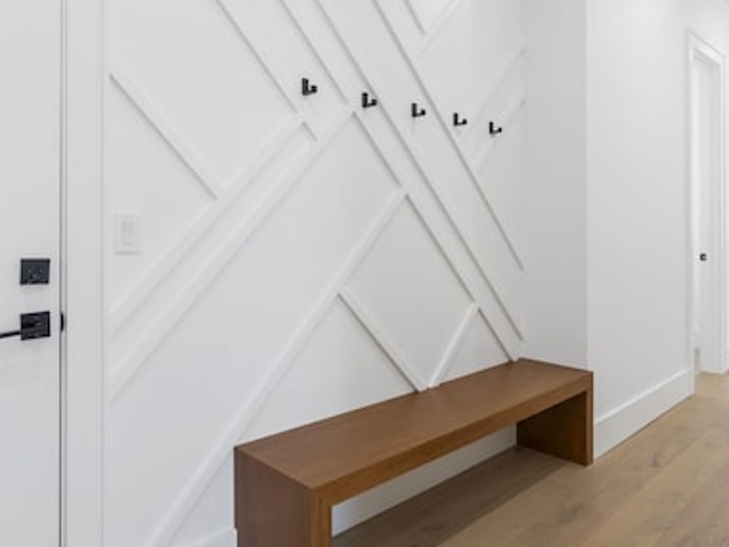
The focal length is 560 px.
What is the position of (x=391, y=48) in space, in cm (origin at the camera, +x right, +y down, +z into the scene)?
(11, -98, 235)

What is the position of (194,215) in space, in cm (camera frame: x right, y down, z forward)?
(-55, -19, 178)

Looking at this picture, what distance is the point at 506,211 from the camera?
9.97 feet

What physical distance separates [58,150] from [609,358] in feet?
9.35

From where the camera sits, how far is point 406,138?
242cm

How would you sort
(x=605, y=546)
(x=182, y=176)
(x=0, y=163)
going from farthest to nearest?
(x=605, y=546) > (x=182, y=176) > (x=0, y=163)

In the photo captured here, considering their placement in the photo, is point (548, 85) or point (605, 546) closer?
point (605, 546)

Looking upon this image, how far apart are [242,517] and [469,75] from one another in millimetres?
2196

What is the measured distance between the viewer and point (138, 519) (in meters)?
1.74

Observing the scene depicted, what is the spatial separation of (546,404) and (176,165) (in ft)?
6.26

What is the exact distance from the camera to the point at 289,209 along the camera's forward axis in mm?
2035

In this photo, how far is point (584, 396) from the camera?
2875mm

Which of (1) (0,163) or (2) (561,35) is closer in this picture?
(1) (0,163)

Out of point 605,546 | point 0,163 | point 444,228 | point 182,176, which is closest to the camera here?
point 0,163

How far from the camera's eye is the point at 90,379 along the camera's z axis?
160 centimetres

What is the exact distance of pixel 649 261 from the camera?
3551mm

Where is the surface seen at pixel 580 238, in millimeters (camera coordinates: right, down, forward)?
(1120, -194, 2935)

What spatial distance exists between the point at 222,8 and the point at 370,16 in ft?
2.30

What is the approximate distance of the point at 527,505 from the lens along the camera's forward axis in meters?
2.53

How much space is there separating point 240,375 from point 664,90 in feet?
10.9

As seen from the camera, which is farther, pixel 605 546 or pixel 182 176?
pixel 605 546

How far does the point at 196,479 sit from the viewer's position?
72.8 inches

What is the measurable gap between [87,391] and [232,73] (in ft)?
3.58
